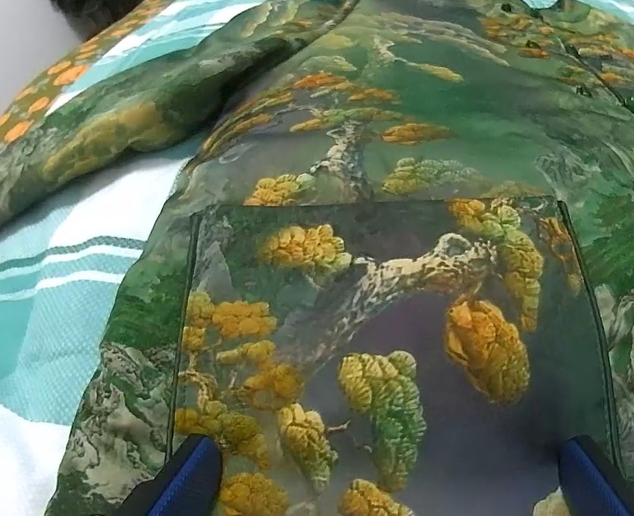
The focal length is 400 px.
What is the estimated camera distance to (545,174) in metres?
0.140

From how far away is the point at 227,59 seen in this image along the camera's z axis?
0.764ft

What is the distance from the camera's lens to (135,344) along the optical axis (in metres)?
0.121

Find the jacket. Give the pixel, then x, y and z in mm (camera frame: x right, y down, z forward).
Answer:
[457,167], at (53, -37, 149)

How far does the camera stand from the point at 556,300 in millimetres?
104

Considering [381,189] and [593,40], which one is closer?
[381,189]

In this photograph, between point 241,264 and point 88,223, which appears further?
point 88,223

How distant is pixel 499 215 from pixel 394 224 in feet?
0.121

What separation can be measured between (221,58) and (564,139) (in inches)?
8.05

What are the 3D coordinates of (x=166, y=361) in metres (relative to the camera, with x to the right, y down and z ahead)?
(-0.048, 0.030, 0.116)

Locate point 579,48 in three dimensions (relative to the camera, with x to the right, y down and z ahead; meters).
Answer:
(0.205, -0.191, 0.254)

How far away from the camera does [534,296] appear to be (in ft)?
0.349

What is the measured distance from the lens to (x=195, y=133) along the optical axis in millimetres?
247

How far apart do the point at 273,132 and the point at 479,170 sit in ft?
0.313

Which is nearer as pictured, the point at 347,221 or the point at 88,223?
the point at 347,221

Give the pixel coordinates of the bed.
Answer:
(2, 363)

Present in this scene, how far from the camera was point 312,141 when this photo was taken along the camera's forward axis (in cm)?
17.5

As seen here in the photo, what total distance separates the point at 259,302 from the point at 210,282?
0.021 metres

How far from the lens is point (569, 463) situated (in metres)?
0.074
